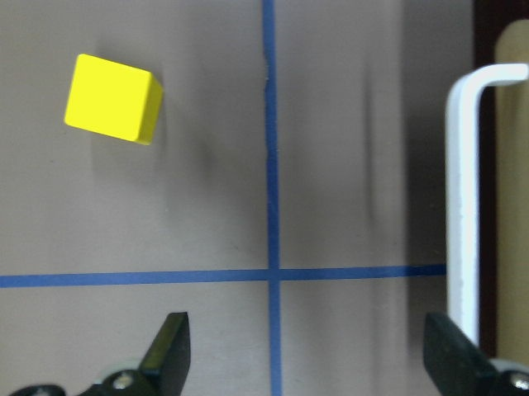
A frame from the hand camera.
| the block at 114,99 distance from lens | 25cm. |
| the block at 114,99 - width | 6cm. |
